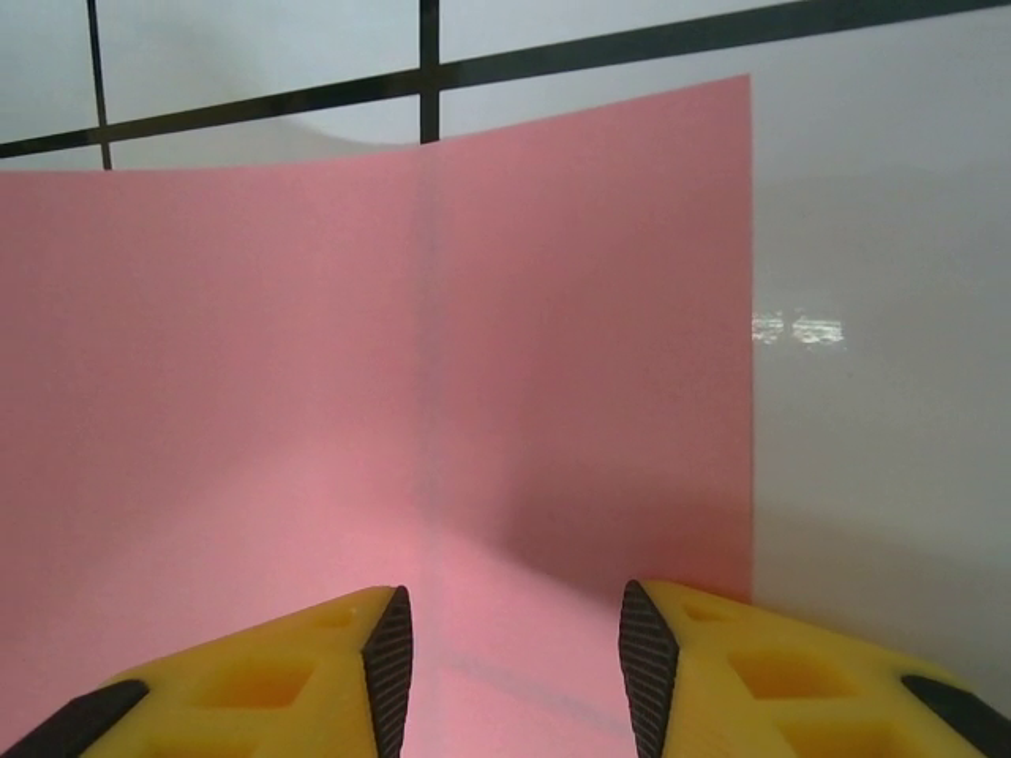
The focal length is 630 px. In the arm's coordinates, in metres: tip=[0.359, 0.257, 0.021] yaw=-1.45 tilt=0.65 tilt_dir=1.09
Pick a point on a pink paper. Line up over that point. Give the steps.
Pink paper: pixel (447, 370)
Going straight down, the gripper lands at: (549, 591)
Gap right in the picture ≈ -0.018 m
Gap up in the picture ≈ 0.035 m
Picture right, in the arm's axes = (cos(yaw), sin(yaw)) = (cos(-1.45), sin(-1.45)) = (0.121, -0.993)
Picture up, in the arm's axes = (-sin(yaw), cos(yaw)) = (0.993, 0.121)
Move = gap right × picture right + gap up × picture up = -0.018 × (0.121, -0.993) + 0.035 × (0.993, 0.121) = (0.033, 0.022) m
Goal = tip + move = (0.359, 0.257) + (0.033, 0.022) = (0.392, 0.279) m
Length of the move = √(0.033² + 0.022²) = 0.040 m
Lined up already (within 0.02 m)? 0.040 ≥ 0.02, so no
